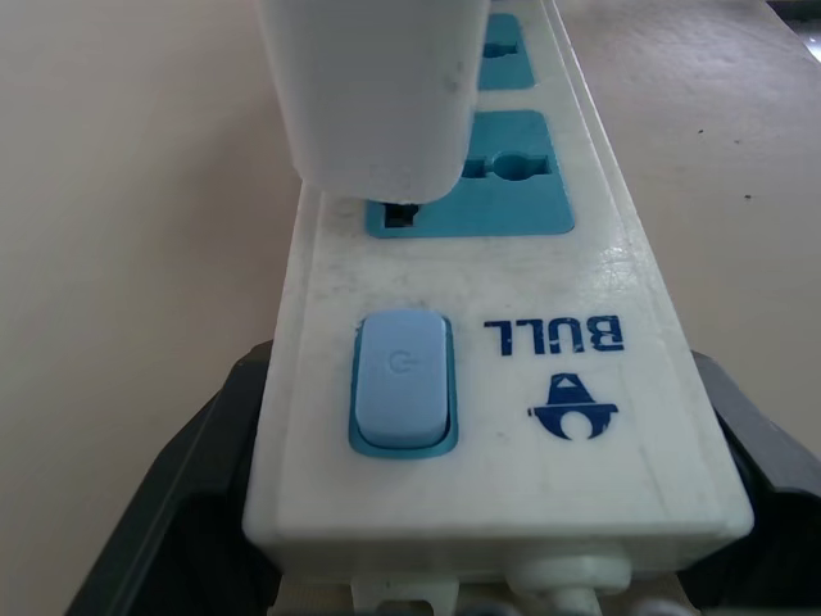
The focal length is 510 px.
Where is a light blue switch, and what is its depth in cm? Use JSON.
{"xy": [400, 388], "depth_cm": 6.2}
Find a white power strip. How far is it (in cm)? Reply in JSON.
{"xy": [531, 507], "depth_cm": 5.6}
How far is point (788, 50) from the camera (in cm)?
17.0
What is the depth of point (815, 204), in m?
0.129
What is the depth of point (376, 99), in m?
0.060
